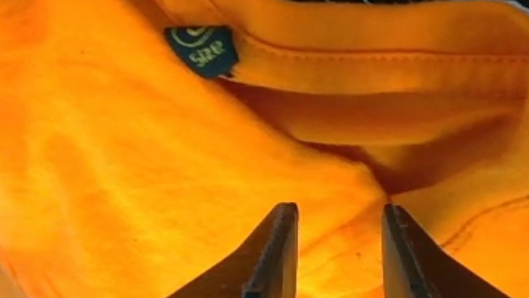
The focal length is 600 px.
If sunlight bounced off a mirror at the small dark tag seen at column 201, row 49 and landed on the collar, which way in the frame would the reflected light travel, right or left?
right
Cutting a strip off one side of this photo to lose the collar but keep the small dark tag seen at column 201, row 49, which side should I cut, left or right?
right
